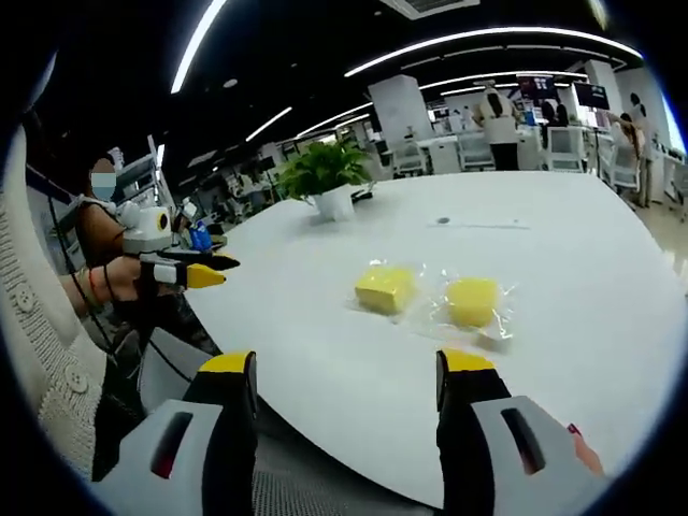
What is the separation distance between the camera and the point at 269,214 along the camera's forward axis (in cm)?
165.8

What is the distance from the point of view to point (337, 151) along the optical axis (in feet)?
2.584

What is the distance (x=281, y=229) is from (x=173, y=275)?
0.904 m

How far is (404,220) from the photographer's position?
2.261ft

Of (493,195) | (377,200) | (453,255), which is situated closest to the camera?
(453,255)

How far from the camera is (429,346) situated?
0.922ft

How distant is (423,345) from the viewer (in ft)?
0.945

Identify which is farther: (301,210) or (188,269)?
(301,210)

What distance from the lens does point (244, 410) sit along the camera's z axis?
0.065 meters

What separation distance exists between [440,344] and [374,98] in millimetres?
5839

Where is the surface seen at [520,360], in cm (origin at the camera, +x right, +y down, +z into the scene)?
(21.9, 13.3, 19.7)

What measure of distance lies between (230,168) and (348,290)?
19.621 feet

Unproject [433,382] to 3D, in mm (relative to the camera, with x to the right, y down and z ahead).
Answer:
(108, 157, 232)

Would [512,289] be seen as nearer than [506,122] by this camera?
Yes

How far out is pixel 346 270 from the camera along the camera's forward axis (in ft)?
1.785

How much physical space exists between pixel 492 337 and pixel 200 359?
46.4 centimetres

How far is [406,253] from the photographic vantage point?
0.521 m

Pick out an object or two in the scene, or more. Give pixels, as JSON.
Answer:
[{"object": "cream knit sleeve", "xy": [43, 355]}, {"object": "red-painted fingernail", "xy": [575, 431]}]
